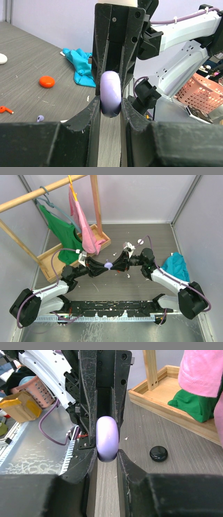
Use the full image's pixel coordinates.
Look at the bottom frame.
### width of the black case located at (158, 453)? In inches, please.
2 in

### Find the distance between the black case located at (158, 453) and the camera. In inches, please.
15 in

